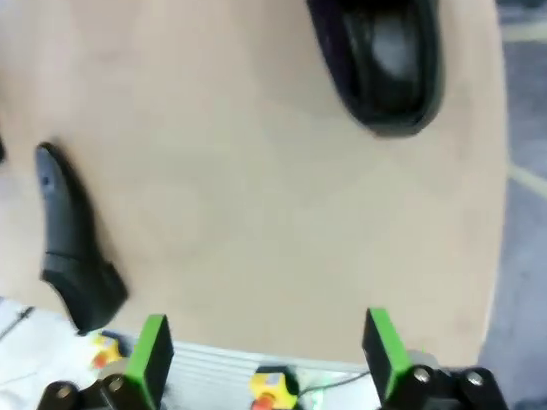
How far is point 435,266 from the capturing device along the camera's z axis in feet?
1.07

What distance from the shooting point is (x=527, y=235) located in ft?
3.62

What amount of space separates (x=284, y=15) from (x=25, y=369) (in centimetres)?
119.1

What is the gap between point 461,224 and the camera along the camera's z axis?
297 millimetres

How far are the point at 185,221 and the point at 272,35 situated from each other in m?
0.23

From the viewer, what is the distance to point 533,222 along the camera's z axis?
1075 millimetres

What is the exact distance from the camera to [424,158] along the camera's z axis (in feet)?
0.93

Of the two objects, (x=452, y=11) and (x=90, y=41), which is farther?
(x=90, y=41)

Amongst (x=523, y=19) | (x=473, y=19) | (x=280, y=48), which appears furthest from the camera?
(x=523, y=19)

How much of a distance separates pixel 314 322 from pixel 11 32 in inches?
21.88

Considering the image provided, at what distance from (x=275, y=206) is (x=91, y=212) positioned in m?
0.27

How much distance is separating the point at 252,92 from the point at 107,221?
0.28m

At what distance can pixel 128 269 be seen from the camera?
0.49 meters

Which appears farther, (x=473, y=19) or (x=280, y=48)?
(x=280, y=48)

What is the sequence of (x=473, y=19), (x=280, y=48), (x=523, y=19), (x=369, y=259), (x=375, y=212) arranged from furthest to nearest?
(x=523, y=19) → (x=369, y=259) → (x=375, y=212) → (x=280, y=48) → (x=473, y=19)

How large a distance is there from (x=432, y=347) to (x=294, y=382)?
40.6 cm

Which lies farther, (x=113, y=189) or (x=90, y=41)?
(x=113, y=189)

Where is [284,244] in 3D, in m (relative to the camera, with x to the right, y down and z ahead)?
(0.011, 0.041, 0.374)

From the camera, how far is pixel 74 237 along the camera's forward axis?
42.3 centimetres

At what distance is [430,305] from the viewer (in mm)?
348

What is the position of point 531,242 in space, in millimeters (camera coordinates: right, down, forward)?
(959, 132, 1108)

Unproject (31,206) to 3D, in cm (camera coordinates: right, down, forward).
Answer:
(-40.4, 0.0, 51.5)

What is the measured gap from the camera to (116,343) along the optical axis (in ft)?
2.83
